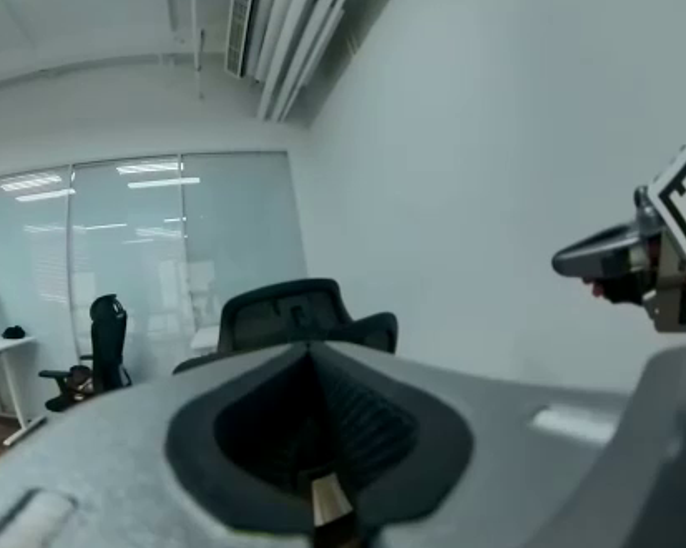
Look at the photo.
### Out of the chair @ (289, 313) and the surface at (92, 294), which one is the farther away? Answer in a sentence.
Comparing the chair @ (289, 313) with the surface at (92, 294), the object at greater depth is the surface at (92, 294).

### Using depth, how far is the chair @ (289, 313) from the surface at (92, 294)? Answer in a sentence.
The direct distance between the chair @ (289, 313) and the surface at (92, 294) works out to 2.1 metres.

### Please give distance of the surface at (213, 87) from the surface at (411, 173). Answer in a sentence.
The distance from the surface at (213, 87) to the surface at (411, 173) is 2.2 metres.

### Does the surface at (477, 244) appear closer to the camera than the surface at (411, 173) in this picture?
yes

### Determine whether the surface at (404, 77) is positioned at a distance of less than 0.47 metres from the camera.
no

### depth from camera for the surface at (213, 87)
Answer in a sentence.
The distance from the camera to the surface at (213, 87) is 1.9 metres.

### please estimate depth for the surface at (155, 24)
Tell me briefly.
The depth of the surface at (155, 24) is 1.1 metres.

### Estimate how far the surface at (155, 24) lies from the surface at (477, 244) in the physical scene. Answer in a sentence.
The distance of the surface at (477, 244) from the surface at (155, 24) is about 2.9 metres.

